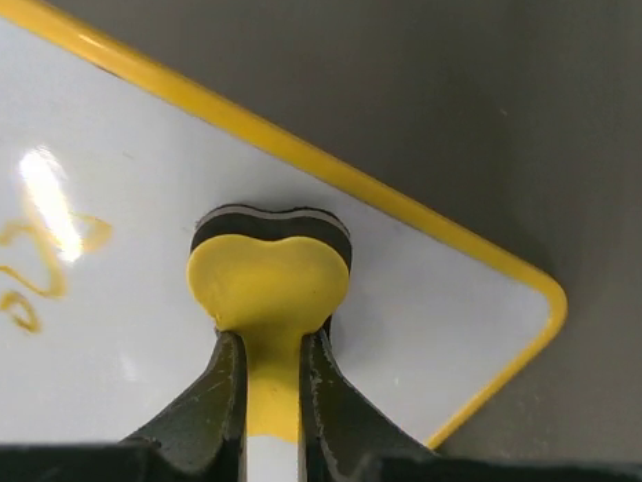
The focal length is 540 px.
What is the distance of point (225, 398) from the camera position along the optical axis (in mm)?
95

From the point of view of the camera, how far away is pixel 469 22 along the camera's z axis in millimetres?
206

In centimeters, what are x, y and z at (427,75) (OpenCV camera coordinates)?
(4.1, -6.5, 21.6)

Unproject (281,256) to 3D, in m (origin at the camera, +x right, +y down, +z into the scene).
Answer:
(-0.009, 0.004, 0.124)

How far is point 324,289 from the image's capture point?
12.7 cm

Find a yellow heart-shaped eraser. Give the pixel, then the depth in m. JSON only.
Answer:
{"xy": [270, 281], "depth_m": 0.126}

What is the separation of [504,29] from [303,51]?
0.084 meters

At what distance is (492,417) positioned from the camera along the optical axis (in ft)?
0.727

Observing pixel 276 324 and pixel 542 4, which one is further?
pixel 542 4

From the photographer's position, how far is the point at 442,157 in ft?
0.712

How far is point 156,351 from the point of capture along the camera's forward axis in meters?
0.163

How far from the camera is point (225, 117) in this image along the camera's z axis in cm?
13.1

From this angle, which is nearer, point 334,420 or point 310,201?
point 334,420

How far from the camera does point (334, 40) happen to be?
232 mm

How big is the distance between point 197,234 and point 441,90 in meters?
0.128

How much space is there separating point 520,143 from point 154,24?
0.193 m

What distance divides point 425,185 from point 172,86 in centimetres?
12.3

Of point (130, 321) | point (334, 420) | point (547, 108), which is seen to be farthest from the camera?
point (547, 108)
